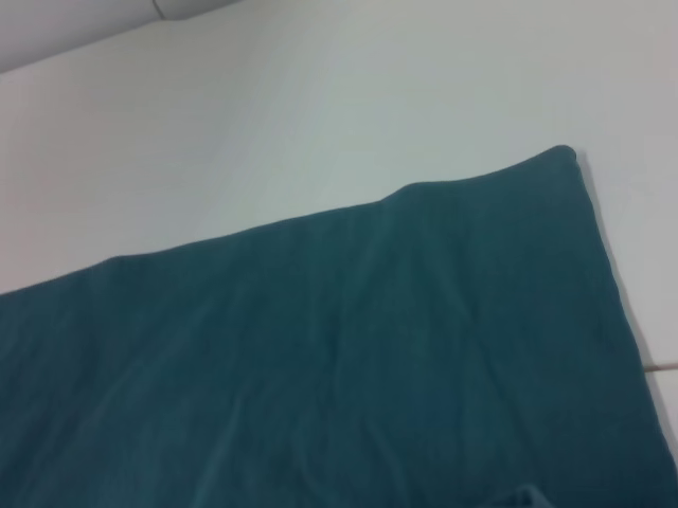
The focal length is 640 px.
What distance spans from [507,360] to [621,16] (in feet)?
1.067

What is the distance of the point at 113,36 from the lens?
0.899m

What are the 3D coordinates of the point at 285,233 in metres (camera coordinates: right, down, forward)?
(-0.044, -0.017, 0.473)

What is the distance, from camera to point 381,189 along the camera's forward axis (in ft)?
1.540

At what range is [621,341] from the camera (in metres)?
0.319

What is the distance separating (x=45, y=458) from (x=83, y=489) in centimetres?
4.4

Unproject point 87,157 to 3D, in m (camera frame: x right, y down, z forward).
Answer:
(-0.269, -0.103, 0.674)

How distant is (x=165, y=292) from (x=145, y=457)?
133 millimetres

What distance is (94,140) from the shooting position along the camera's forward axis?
27.39 inches

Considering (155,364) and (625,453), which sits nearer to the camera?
(625,453)

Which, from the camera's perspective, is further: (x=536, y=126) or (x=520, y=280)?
(x=536, y=126)

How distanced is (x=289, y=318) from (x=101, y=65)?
0.589m

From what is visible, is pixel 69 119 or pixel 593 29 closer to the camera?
pixel 593 29

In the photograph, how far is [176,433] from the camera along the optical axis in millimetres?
380

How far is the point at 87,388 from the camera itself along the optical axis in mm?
432

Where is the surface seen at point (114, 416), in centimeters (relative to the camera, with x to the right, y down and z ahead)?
(-14.5, 10.1, 40.6)

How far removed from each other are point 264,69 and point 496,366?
0.450 m

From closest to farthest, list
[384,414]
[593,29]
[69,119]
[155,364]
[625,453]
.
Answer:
1. [625,453]
2. [384,414]
3. [155,364]
4. [593,29]
5. [69,119]

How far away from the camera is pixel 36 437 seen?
0.417 meters

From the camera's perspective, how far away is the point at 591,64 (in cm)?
48.1

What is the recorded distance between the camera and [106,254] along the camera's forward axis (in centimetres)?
53.7

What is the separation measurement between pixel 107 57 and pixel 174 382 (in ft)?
1.956

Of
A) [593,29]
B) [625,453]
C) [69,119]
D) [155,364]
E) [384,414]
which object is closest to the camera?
[625,453]
